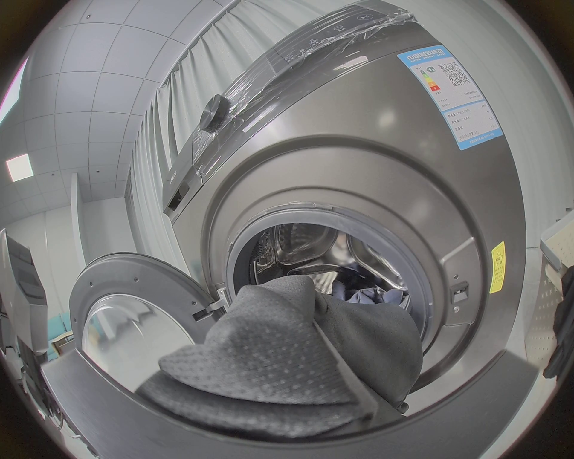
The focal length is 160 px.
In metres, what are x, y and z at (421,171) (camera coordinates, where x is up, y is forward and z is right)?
(0.051, 0.106, 0.117)

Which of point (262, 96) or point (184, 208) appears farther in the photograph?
point (184, 208)

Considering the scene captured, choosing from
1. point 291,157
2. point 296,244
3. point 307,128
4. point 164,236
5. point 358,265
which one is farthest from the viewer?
point 164,236

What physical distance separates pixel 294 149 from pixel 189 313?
1.103 ft

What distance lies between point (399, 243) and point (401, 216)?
2.6 centimetres

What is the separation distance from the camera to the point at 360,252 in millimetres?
414

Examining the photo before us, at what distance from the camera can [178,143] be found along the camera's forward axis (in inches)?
43.09

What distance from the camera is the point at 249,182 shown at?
0.671ft

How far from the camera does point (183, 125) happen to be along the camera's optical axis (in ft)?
3.407

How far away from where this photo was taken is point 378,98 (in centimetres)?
10.2

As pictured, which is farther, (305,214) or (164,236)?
(164,236)

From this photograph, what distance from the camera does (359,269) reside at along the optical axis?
0.431 metres

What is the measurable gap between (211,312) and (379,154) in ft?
1.214

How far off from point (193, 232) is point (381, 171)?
0.336 meters

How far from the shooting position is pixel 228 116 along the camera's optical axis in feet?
0.573

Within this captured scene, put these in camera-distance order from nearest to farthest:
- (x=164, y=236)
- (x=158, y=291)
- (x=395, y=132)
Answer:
(x=395, y=132) < (x=158, y=291) < (x=164, y=236)

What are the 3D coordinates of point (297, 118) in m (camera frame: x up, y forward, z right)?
(0.116, 0.143, 0.010)

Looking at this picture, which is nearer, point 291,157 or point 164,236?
point 291,157

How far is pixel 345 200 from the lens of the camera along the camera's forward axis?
151mm

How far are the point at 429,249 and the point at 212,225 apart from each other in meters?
0.313

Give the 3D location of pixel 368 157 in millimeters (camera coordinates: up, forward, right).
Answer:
(66, 128, 75)

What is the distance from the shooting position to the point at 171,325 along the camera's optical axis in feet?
0.749

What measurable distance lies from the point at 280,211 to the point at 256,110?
0.425 ft
